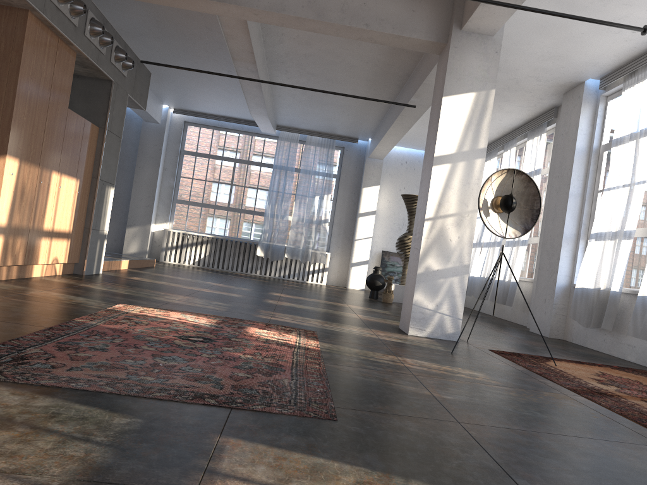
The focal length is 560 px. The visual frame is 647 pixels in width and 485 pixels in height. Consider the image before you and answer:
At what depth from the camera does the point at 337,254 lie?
15.1 m

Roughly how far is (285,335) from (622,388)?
9.29ft

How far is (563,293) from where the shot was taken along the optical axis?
8.56 meters

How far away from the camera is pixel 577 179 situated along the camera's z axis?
338 inches

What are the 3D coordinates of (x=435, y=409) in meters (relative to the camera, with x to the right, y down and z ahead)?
(0.47, 0.83, 2.99)

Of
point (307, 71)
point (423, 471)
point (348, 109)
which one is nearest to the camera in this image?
point (423, 471)

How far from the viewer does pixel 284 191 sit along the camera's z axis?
14804mm

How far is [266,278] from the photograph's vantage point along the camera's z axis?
45.6 feet

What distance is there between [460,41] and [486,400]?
4.39 meters

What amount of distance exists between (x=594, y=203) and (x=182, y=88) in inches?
349

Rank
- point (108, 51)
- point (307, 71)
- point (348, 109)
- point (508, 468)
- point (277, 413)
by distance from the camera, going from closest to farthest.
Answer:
point (508, 468) → point (277, 413) → point (108, 51) → point (307, 71) → point (348, 109)

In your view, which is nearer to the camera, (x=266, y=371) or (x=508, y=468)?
(x=508, y=468)

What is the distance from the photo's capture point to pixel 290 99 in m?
12.0

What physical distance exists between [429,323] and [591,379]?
1.87 meters

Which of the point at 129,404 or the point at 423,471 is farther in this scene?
the point at 129,404

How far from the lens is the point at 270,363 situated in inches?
139

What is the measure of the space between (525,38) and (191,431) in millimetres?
7003

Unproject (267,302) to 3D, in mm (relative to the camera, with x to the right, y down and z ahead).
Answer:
(-1091, 650, 7661)

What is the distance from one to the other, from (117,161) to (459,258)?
5323 millimetres

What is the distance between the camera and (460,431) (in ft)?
8.66

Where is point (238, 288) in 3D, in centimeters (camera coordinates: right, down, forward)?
(-179, 56, 923)

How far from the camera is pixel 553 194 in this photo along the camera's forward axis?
9.12m

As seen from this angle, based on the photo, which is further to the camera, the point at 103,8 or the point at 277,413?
the point at 103,8
